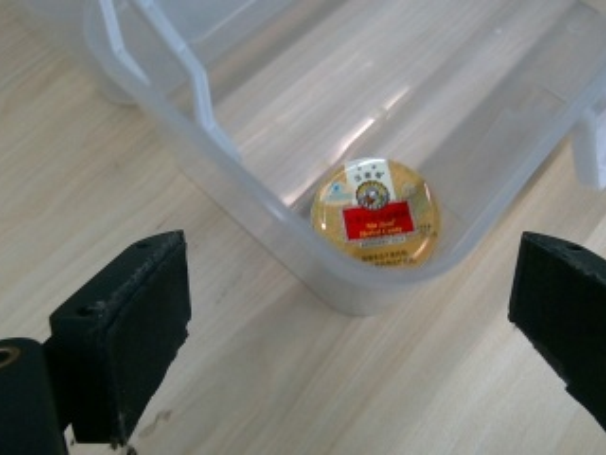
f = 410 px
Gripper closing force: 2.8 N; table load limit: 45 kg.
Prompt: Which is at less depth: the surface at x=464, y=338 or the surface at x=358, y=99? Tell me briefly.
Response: That's the surface at x=464, y=338.

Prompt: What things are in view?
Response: Plastic container, round tin, gripper fingers, wooden surface.

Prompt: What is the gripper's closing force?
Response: The gripper's closing force is 2.8 N.

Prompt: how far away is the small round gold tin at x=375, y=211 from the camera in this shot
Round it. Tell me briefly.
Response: The depth is 0.22 m.

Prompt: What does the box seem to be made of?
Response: It seems to be made of translucent plastic.

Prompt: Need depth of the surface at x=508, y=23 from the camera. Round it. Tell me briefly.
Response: Somewhere near 0.30 m.

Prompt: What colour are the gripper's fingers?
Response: The gripper's fingers are black.

